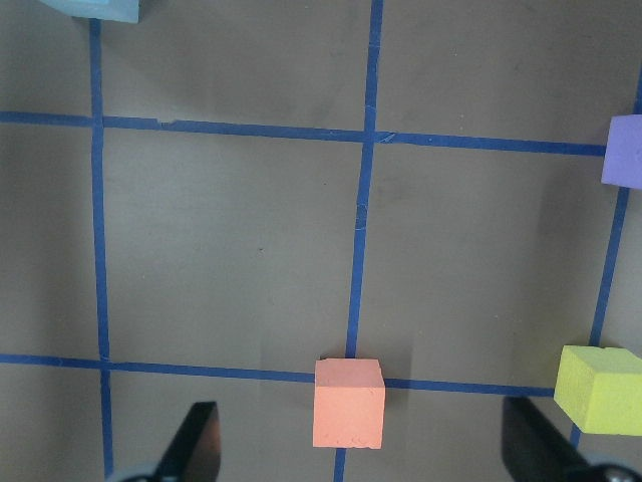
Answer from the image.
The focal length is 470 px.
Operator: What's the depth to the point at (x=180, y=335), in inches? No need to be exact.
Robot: 18 inches
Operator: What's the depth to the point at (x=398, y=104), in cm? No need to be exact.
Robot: 41 centimeters
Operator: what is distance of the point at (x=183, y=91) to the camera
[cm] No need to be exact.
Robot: 42 centimeters
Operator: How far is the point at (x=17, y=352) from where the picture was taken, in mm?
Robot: 470 millimeters
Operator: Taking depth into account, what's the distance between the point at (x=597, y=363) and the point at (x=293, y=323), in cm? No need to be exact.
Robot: 28 centimeters
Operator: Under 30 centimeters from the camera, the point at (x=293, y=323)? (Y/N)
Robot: N
